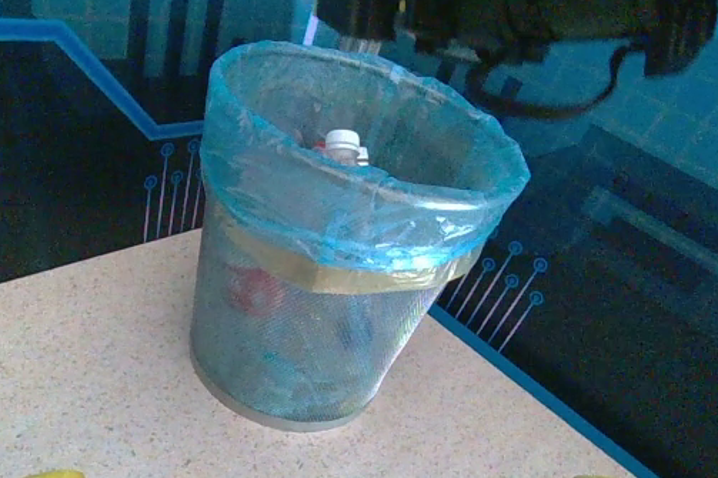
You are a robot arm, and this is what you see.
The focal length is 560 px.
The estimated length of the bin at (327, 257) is 37 cm.
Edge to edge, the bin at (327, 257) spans 22 cm.
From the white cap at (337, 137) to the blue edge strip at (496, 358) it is 38 cm.
